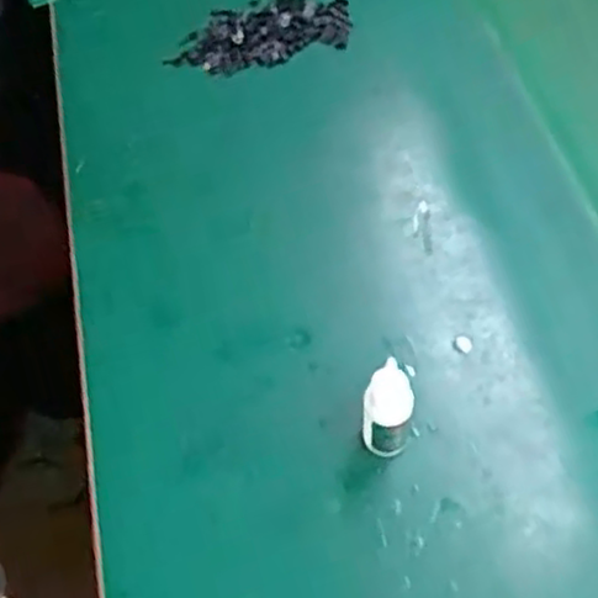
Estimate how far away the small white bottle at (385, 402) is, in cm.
39.2
